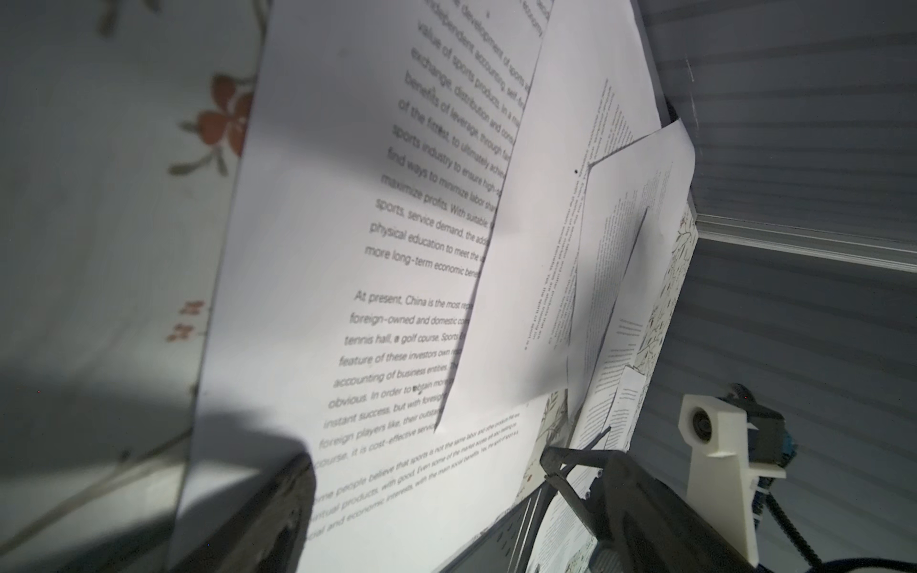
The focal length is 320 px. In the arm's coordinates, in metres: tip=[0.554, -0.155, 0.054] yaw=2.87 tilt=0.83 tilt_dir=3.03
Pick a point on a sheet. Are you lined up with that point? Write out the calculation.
Sheet: at (651, 172)
Where the gripper would land if lowered vertically: (387, 416)
Offset right in the picture ≈ 0.273 m
Offset up in the picture ≈ 0.073 m
Picture right, in the arm's axes = (cos(yaw), sin(yaw)) = (cos(2.87), sin(2.87)) = (-0.963, 0.268)
Picture up, in the arm's axes = (-sin(yaw), cos(yaw)) = (-0.268, -0.963)
Move = offset right · picture right + offset up · picture up = 0.273 · (-0.963, 0.268) + 0.073 · (-0.268, -0.963) = (-0.282, 0.003) m
Goal = tip + move = (0.554, -0.155) + (-0.282, 0.003) = (0.272, -0.152) m
Distance to move = √((-0.282)² + 0.003²) = 0.282 m
Lined up (within 0.02 m)? 0.282 ≥ 0.02, so no
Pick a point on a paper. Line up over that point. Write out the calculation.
Paper: at (590, 108)
Where the gripper would land if lowered vertically: (387, 416)
Offset right in the picture ≈ 0.131 m
Offset up in the picture ≈ 0.105 m
Picture right, in the arm's axes = (cos(yaw), sin(yaw)) = (cos(2.87), sin(2.87)) = (-0.963, 0.268)
Picture up, in the arm's axes = (-sin(yaw), cos(yaw)) = (-0.268, -0.963)
Move = offset right · picture right + offset up · picture up = 0.131 · (-0.963, 0.268) + 0.105 · (-0.268, -0.963) = (-0.154, -0.066) m
Goal = tip + move = (0.554, -0.155) + (-0.154, -0.066) = (0.400, -0.221) m
Distance to move = √((-0.154)² + (-0.066)²) = 0.168 m
Lined up already (within 0.02 m)? 0.168 ≥ 0.02, so no
